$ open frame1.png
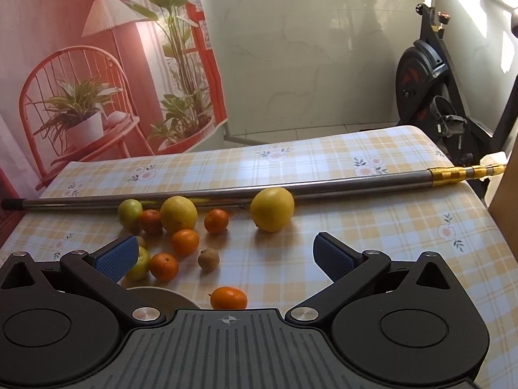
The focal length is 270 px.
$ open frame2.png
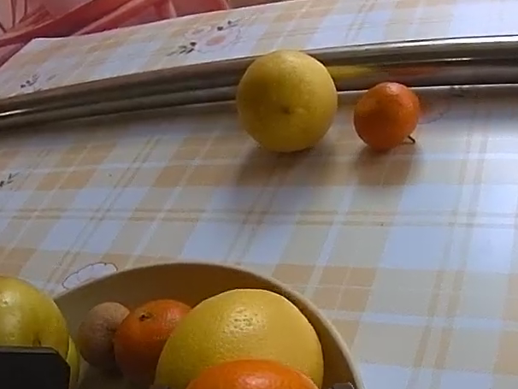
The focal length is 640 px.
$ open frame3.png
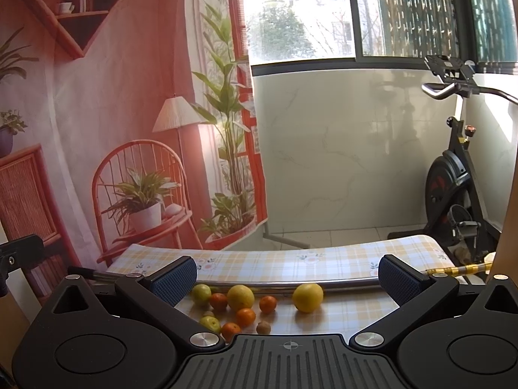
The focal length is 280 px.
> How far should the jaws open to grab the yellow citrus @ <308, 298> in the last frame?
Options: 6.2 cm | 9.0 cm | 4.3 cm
6.2 cm
